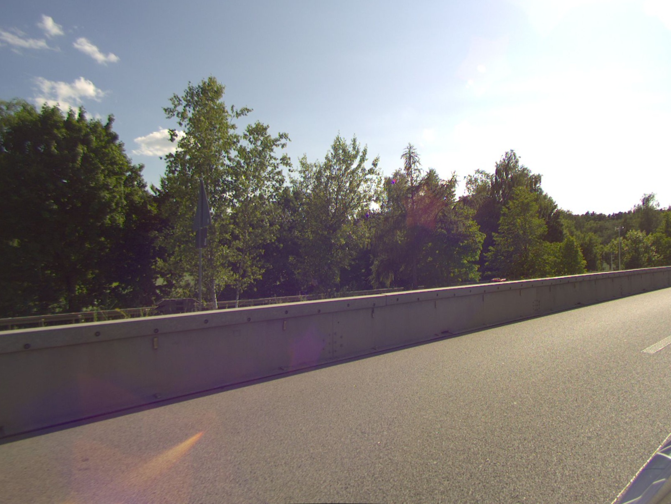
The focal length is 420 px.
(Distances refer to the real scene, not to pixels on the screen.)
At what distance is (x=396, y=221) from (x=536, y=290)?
9315mm

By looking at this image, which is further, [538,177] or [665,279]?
[538,177]

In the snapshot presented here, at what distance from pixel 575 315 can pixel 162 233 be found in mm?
11196

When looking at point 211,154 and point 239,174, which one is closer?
point 211,154

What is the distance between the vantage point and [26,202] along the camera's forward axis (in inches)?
848

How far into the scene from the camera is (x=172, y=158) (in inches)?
468

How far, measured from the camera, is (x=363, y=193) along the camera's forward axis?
1409 centimetres

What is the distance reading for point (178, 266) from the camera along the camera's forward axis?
13.3m

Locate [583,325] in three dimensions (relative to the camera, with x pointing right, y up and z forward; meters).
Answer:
(4.72, -1.34, 7.94)

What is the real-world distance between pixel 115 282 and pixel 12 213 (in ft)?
24.2

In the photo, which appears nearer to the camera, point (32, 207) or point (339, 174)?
point (339, 174)

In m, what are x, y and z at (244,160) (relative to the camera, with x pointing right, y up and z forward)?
(-2.91, 2.82, 13.35)

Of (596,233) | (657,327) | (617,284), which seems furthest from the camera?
(596,233)

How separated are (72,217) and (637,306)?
86.9 feet

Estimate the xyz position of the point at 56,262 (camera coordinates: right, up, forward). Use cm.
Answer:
(-1609, -56, 2406)

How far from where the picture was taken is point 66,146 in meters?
23.2

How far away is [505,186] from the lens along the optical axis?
57165 millimetres

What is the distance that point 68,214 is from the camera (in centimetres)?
2369

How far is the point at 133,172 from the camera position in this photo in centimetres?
2681

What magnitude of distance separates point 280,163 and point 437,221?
23.1ft

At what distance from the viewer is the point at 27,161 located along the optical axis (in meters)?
22.7

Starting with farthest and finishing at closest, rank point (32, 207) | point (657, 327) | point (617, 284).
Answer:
1. point (32, 207)
2. point (617, 284)
3. point (657, 327)

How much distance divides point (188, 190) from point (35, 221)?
1595 centimetres
